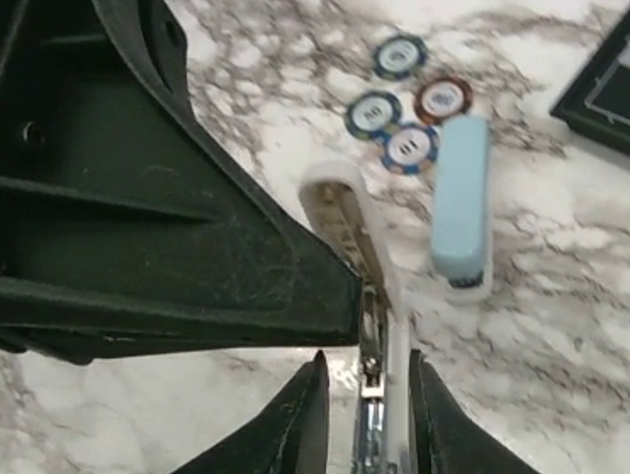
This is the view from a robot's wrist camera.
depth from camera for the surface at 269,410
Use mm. The range from the camera to the surface at 269,410 is 114 mm.
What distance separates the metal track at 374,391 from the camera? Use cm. In this image, the depth of the metal track at 374,391 is roughly 33.4 cm.
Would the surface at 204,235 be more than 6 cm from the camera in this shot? Yes.
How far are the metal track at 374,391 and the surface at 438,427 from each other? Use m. The vector from the metal track at 374,391 to the surface at 438,427 has a length of 0.240 m.
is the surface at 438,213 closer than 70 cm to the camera Yes.
